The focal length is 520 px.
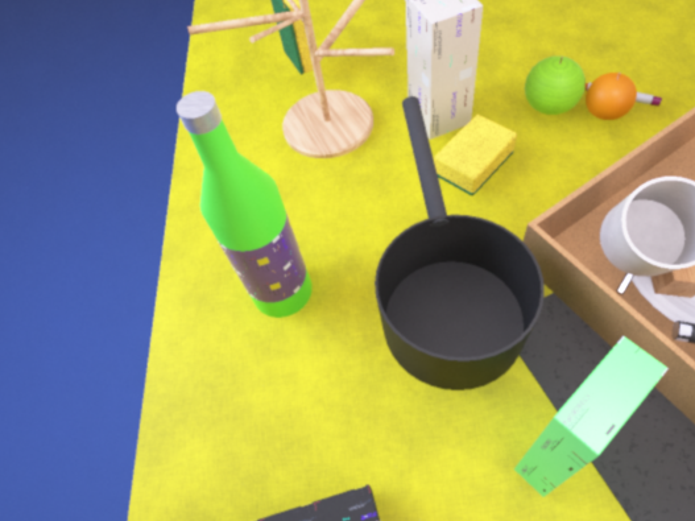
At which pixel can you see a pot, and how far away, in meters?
[454, 288], 0.627 meters

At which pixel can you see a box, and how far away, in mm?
(443,53), 650 mm

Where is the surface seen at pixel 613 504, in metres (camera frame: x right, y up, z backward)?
(0.254, -0.233, -0.492)

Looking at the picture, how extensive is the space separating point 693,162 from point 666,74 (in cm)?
18.7

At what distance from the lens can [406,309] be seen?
62.0 centimetres

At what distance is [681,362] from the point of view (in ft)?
1.587

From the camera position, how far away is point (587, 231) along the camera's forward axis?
2.124ft

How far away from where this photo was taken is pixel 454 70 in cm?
67.9

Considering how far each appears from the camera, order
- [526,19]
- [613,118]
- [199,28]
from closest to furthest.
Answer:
1. [199,28]
2. [613,118]
3. [526,19]

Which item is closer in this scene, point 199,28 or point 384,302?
point 384,302

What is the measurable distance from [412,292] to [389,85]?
0.386 metres

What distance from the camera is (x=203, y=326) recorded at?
0.649 m

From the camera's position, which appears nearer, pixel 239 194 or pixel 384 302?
pixel 239 194

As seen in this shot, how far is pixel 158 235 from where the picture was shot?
5.900 feet

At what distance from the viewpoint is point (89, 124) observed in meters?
2.146

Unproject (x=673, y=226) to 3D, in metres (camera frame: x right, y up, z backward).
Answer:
(0.354, 0.037, -0.554)

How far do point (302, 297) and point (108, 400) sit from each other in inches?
44.26

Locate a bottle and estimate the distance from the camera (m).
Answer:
(245, 214), 0.478 m

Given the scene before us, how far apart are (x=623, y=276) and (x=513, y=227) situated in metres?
0.141

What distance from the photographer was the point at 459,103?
732 millimetres
